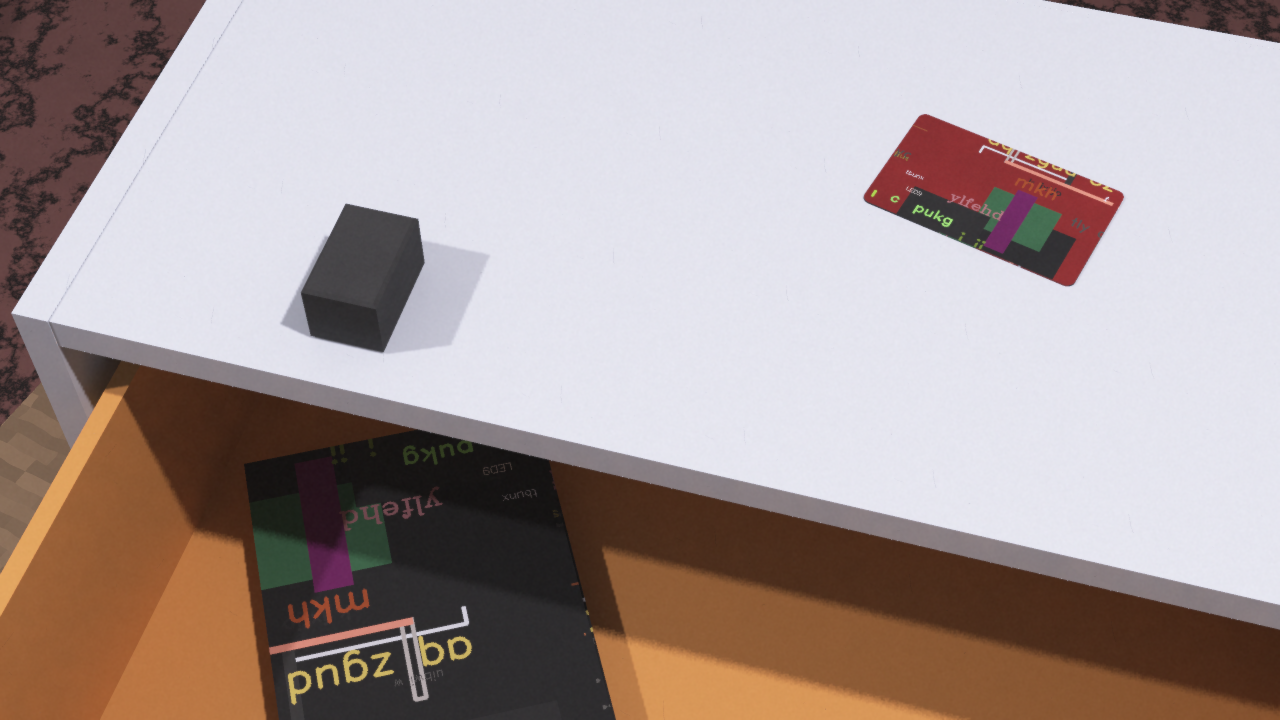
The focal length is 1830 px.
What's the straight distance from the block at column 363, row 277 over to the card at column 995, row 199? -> Close to 24.1 centimetres.
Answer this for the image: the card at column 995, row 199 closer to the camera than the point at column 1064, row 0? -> yes
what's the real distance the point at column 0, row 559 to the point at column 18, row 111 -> They're about 137.7 centimetres apart.
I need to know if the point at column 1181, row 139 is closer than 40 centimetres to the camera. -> no
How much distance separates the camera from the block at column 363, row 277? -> Depth: 64.1 centimetres.
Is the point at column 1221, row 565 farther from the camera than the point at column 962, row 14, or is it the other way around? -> The point at column 962, row 14, I'd say.
